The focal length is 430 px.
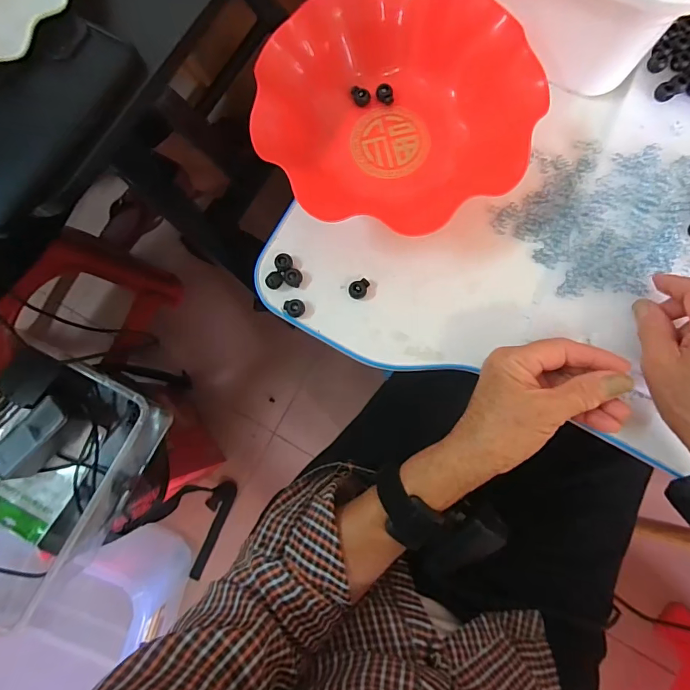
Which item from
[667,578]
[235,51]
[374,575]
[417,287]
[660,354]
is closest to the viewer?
[660,354]

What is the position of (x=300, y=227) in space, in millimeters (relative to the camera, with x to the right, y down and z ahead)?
(-40, -108, 384)

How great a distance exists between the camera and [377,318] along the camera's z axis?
1.213ft

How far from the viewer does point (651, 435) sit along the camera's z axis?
341 mm

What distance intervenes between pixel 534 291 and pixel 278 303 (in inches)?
8.75

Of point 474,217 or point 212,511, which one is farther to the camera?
point 212,511

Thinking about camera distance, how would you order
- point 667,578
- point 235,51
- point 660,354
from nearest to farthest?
point 660,354 → point 235,51 → point 667,578

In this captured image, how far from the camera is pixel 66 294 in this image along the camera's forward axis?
1.114 metres

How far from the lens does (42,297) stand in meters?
1.037

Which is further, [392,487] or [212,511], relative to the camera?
[212,511]

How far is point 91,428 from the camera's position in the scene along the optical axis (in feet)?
2.251

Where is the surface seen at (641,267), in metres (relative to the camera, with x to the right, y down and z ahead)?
(0.244, -0.064, 0.342)

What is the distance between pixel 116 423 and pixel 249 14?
1.992 feet

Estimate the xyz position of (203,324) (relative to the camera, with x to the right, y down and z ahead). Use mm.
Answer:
(-340, -53, 1040)

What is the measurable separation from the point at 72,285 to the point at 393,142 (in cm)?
106.7

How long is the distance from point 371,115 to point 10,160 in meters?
0.290

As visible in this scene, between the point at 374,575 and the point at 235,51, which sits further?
the point at 235,51

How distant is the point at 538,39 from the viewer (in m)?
0.352

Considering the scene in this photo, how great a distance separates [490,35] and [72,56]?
325 mm

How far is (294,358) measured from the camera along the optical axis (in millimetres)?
1023

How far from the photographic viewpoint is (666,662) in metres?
0.824

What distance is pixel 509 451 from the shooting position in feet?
0.945

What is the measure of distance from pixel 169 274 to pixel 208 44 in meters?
0.666
